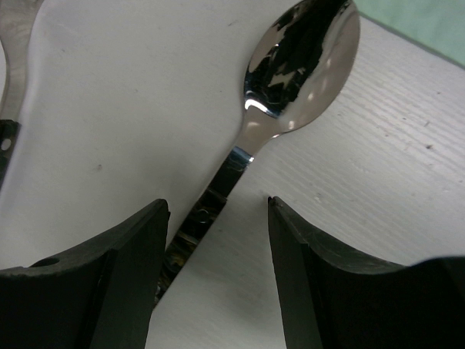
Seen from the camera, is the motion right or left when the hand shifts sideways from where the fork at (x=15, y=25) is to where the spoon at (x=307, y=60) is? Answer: right
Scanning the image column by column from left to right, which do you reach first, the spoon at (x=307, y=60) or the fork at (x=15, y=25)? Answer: the fork
